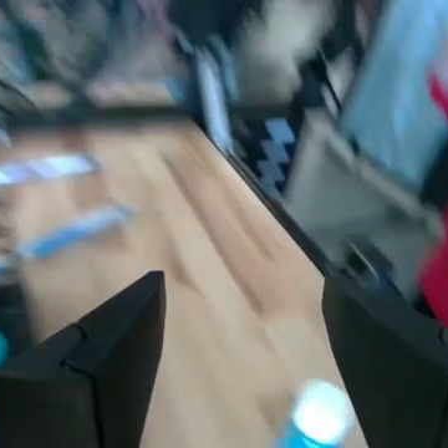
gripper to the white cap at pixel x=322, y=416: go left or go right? Right.
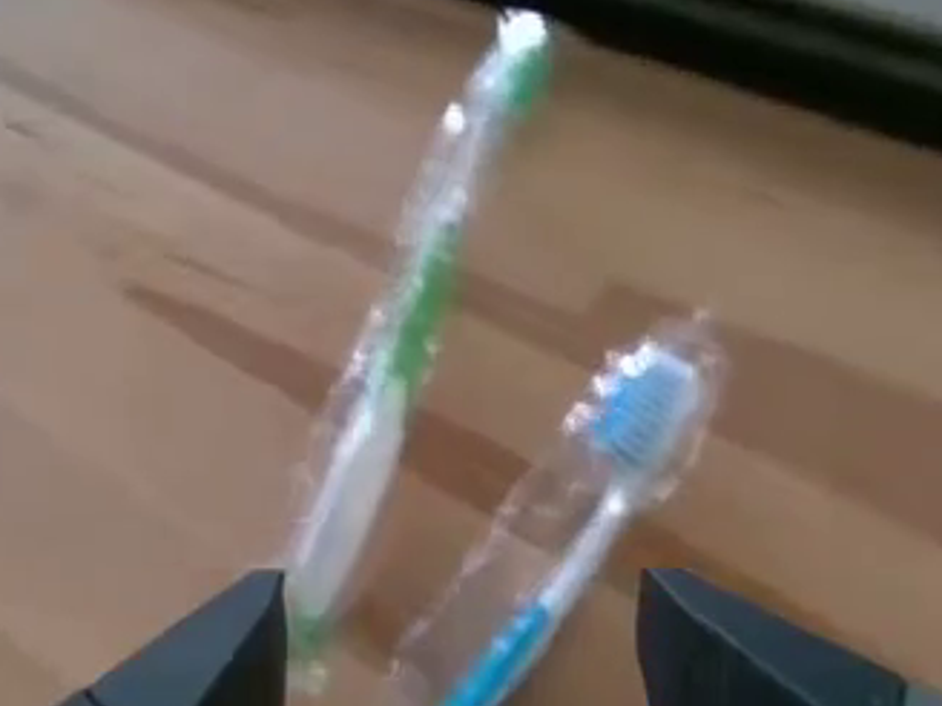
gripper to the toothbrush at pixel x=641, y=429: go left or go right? Right.
